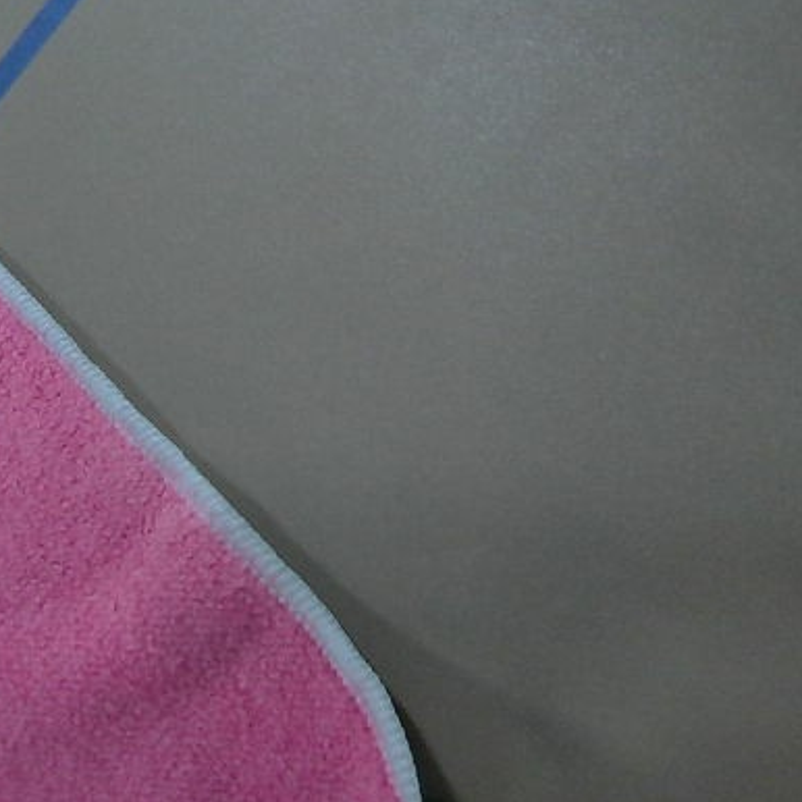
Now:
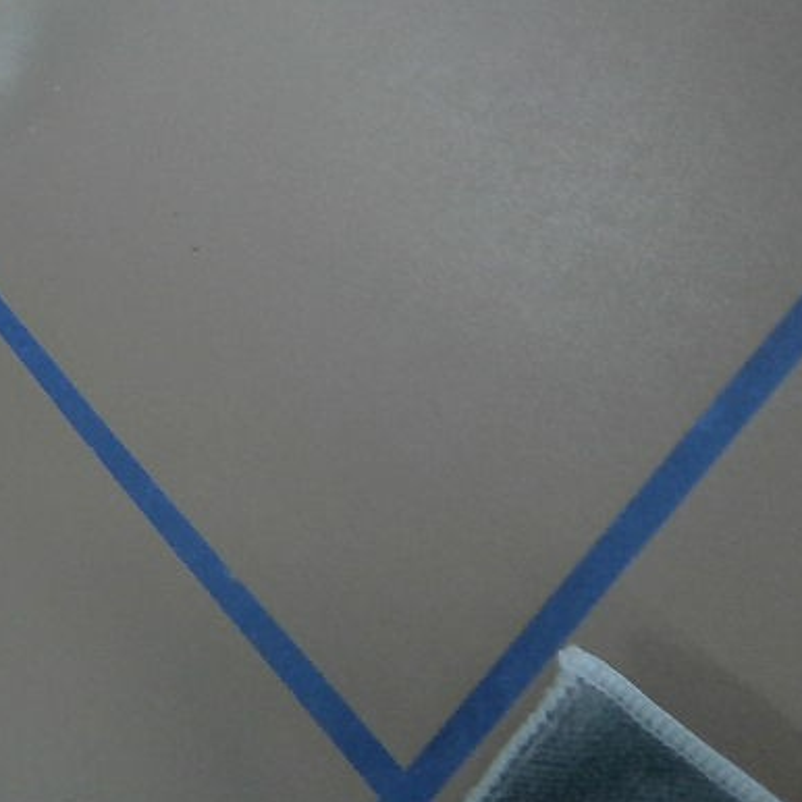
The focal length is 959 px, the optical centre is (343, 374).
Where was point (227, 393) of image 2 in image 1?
out of view
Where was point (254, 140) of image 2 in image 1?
out of view
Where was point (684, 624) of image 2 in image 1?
[18, 162]
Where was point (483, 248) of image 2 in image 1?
out of view
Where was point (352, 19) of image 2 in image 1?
out of view
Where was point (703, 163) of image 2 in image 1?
out of view
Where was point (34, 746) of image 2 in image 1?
out of view
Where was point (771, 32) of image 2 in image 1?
out of view
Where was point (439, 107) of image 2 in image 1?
out of view
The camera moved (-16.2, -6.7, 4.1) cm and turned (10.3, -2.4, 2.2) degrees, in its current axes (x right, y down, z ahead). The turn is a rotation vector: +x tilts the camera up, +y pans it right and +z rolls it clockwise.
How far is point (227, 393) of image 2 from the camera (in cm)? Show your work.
In image 1: out of view, so can't triangulate
Estimated depth: about 32.4 cm
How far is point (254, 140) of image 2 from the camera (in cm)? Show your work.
In image 1: out of view, so can't triangulate
Estimated depth: about 36.0 cm
